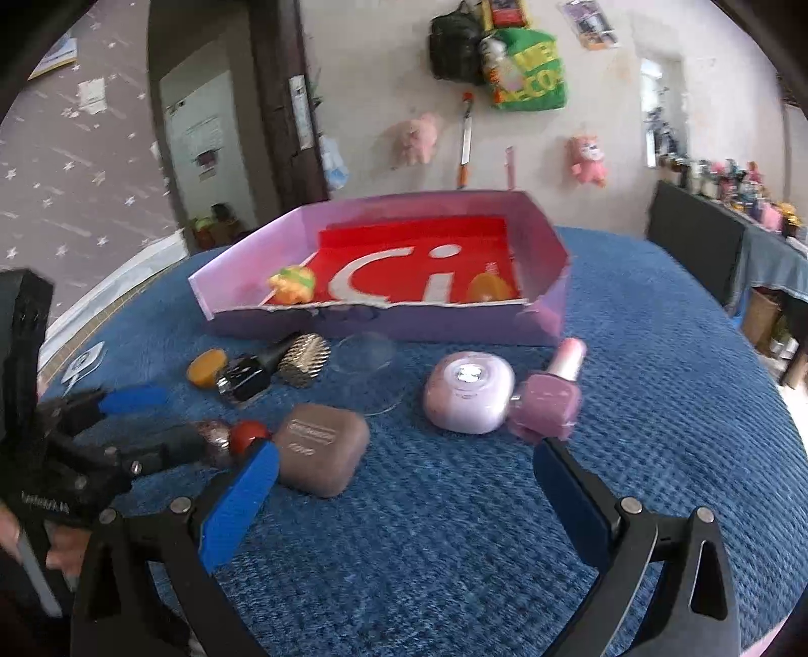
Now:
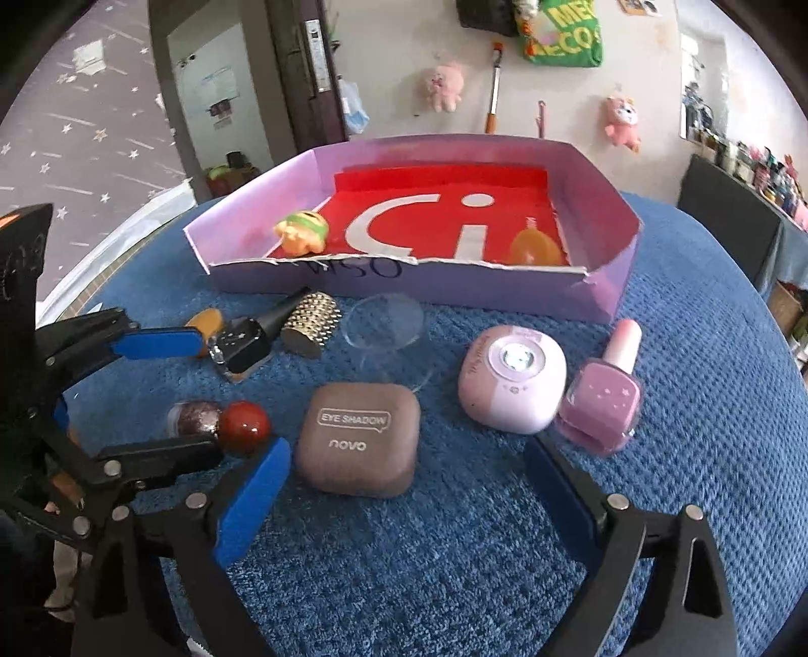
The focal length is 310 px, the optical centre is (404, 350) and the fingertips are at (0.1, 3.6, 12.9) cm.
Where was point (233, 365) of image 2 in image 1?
[239, 394]
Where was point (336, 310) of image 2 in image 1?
[325, 347]
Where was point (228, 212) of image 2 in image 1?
[226, 264]
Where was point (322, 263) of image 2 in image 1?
[311, 310]
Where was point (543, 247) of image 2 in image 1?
[494, 286]
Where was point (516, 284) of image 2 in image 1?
[472, 318]
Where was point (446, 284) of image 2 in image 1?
[414, 323]
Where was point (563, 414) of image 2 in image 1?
[513, 417]
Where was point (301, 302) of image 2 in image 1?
[295, 342]
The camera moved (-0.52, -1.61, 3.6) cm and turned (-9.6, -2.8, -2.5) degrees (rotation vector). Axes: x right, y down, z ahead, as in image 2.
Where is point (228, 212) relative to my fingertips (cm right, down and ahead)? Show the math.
Match in image 1: (226, 264)
Lens distortion: too large to triangulate
Depth by eye ~ 23.5 cm
Right of the camera ~ -16.6 cm
Down from the camera ~ -12.9 cm
Offset = (right, down, depth) - fingertips = (-16.6, -12.9, 23.5) - (0.1, 3.6, 12.9) = (-16.7, -16.5, 10.6) cm
Between the fingers? no
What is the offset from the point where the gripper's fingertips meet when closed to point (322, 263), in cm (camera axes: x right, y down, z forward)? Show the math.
Match in image 1: (311, 310)
Lens distortion: too large to triangulate
Depth by eye ~ 17.1 cm
Right of the camera ~ -4.8 cm
Down from the camera ~ -5.1 cm
Offset = (right, down, depth) - fingertips = (-4.8, -5.1, 17.1) - (0.1, 3.6, 12.9) = (-4.9, -8.7, 4.2) cm
Between the fingers? no
